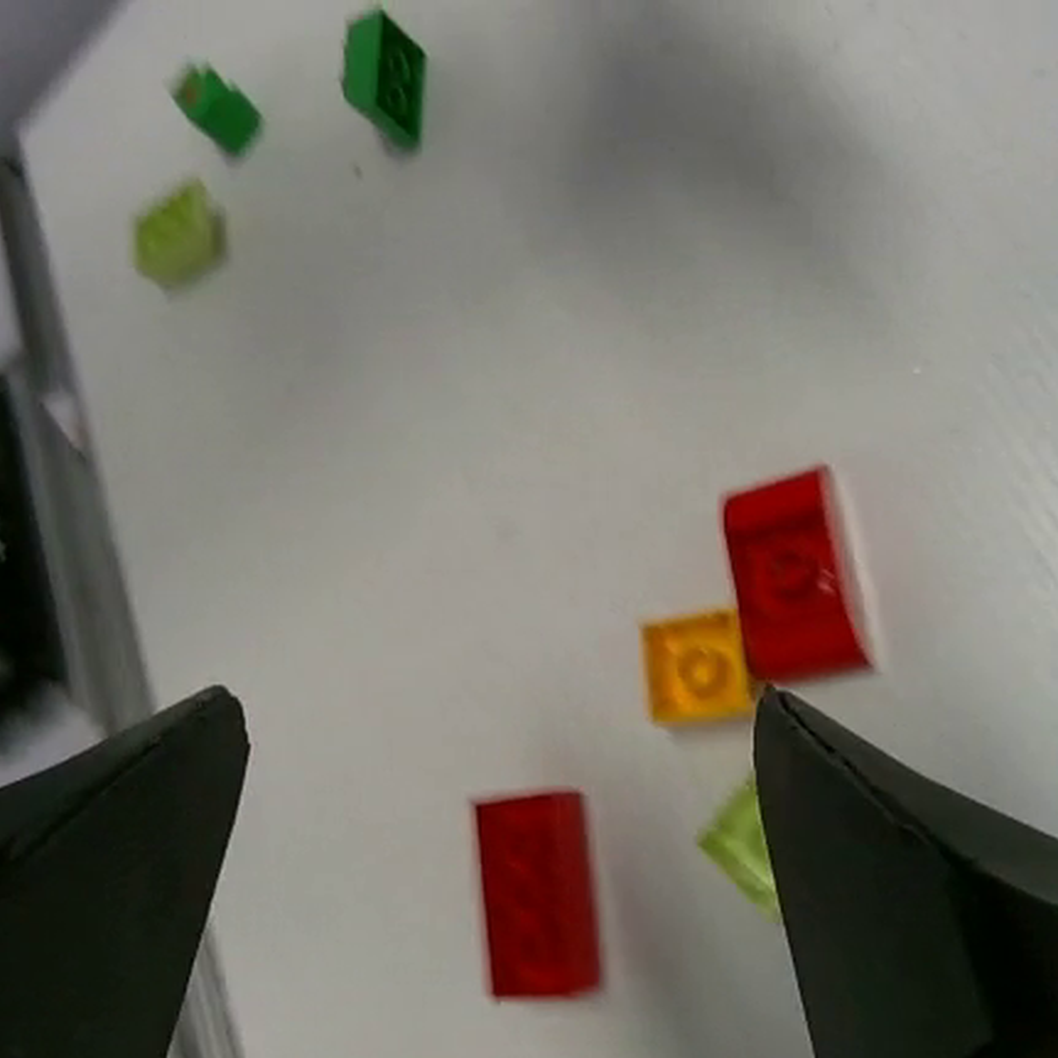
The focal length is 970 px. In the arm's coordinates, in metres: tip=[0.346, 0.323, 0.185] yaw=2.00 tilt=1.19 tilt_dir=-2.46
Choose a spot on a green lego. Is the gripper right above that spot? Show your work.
Green lego: at (384, 62)
Going straight down, the gripper lands at: (810, 771)
Gap right in the image ≈ -0.155 m
Gap up in the image ≈ 0.296 m
Image right, in the arm's axes = (cos(yaw), sin(yaw)) = (cos(2.00), sin(2.00)) = (-0.416, 0.909)
Image up, in the arm's axes = (-sin(yaw), cos(yaw)) = (-0.909, -0.416)
Move = gap right · image right + gap up · image up = -0.155 · (-0.416, 0.909) + 0.296 · (-0.909, -0.416) = (-0.205, -0.264) m
Goal = tip + move = (0.346, 0.323) + (-0.205, -0.264) = (0.141, 0.059) m
Distance to move = √((-0.205)² + (-0.264)²) = 0.334 m
Lined up (within 0.02 m)? 0.334 ≥ 0.02, so no
